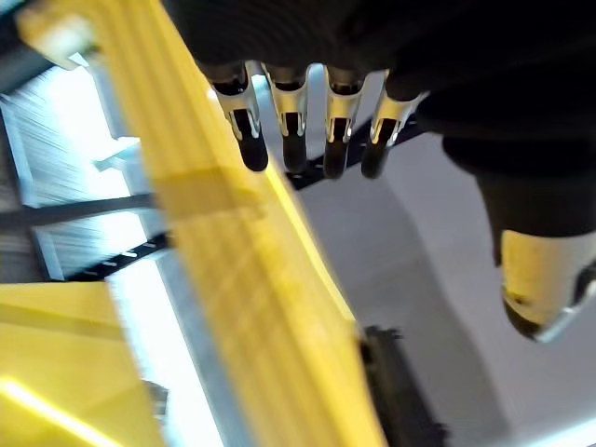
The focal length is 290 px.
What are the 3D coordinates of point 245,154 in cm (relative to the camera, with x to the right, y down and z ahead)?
(-2.4, -3.5, 11.7)

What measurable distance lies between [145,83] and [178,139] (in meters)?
0.03

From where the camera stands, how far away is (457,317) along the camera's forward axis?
661 millimetres

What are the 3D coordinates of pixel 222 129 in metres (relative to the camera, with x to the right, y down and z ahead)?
(-0.039, -0.052, 0.137)

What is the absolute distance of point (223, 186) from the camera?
5.38 inches

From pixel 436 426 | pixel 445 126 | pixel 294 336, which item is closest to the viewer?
pixel 445 126

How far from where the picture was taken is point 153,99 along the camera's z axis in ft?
0.47

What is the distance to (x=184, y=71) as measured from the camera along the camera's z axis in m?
0.14

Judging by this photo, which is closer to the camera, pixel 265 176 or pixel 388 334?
pixel 265 176

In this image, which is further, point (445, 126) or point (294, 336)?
point (294, 336)

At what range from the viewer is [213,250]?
13.5 centimetres

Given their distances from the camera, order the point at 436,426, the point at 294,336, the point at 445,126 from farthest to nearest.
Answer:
the point at 436,426
the point at 294,336
the point at 445,126

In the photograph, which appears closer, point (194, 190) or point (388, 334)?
point (194, 190)

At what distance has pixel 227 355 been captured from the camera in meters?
0.13

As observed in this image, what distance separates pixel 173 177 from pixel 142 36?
7.1 centimetres

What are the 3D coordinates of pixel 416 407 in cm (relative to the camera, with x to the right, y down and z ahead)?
(7.0, 10.5, 18.6)

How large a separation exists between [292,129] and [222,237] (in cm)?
6.1

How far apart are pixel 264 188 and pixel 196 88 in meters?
0.06

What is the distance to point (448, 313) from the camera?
2.184ft

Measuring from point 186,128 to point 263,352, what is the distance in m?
0.11

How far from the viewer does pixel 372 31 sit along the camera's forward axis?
0.05m

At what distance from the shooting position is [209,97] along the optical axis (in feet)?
0.45

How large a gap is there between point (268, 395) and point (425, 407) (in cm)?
11.8
